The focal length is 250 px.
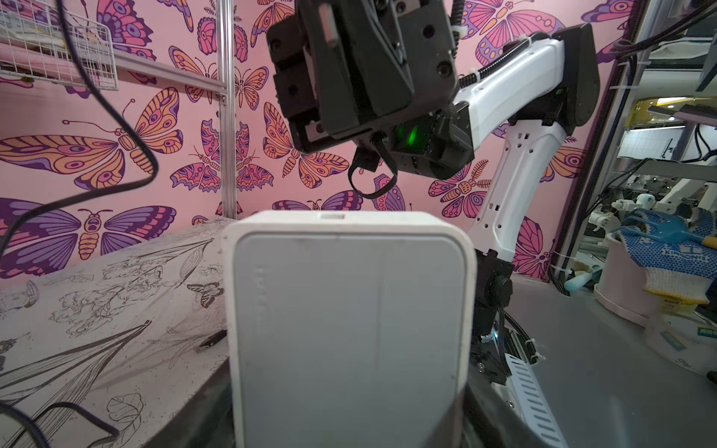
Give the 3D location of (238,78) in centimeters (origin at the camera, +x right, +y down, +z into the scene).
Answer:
(-34.1, -42.4, 81.6)

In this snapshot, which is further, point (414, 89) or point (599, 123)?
point (599, 123)

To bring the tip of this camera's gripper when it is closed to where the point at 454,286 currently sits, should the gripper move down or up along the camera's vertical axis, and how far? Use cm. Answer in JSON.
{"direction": "up", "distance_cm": 3.3}

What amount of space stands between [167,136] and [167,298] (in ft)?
1.46

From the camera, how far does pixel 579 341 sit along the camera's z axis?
458 mm

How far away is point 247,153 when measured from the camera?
869 millimetres

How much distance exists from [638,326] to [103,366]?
3.058 feet

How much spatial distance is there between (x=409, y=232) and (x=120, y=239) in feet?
2.56

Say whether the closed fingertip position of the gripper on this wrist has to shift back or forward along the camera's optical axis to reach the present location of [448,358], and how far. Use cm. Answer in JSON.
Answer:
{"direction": "back", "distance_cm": 1.9}

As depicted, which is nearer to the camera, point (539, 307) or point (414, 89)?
point (414, 89)

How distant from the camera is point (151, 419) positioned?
0.27 m

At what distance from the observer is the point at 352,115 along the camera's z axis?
12.6 centimetres

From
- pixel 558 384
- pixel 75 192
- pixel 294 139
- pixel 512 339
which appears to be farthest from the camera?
pixel 75 192

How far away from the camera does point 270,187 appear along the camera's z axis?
87.3 cm

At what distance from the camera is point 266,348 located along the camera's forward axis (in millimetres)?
75

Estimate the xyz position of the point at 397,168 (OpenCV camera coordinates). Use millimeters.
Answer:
(56, -49, 265)

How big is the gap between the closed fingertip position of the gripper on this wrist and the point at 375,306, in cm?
3.6

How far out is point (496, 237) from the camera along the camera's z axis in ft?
1.22

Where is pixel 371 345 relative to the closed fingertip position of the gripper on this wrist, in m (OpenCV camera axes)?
(0.009, -0.016, -0.019)

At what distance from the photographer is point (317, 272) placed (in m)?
0.07

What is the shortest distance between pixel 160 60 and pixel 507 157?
0.81m

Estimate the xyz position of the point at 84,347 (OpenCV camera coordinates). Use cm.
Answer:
(-35.2, 16.4, 34.1)

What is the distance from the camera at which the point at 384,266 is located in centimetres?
7.1

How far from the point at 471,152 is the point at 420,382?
227mm

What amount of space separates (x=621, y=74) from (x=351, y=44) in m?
0.72

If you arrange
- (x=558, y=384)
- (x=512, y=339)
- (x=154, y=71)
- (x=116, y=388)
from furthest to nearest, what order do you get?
1. (x=154, y=71)
2. (x=512, y=339)
3. (x=558, y=384)
4. (x=116, y=388)

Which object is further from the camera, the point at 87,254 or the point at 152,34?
the point at 152,34
